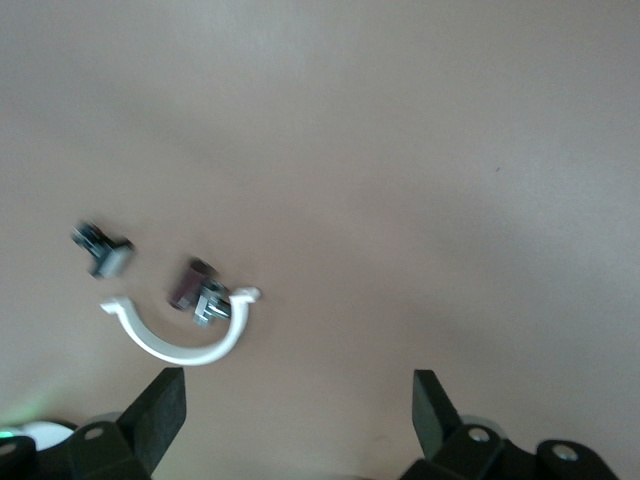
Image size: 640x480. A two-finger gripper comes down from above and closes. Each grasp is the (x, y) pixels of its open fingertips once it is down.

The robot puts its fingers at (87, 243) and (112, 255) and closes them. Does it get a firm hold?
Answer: No

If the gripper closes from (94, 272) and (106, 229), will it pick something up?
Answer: Yes

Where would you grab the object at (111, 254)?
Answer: [[100, 282], [108, 223]]

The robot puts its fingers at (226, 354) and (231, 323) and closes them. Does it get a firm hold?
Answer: No

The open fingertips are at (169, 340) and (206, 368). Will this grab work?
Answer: No

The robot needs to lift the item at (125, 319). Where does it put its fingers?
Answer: [[201, 333], [213, 370]]

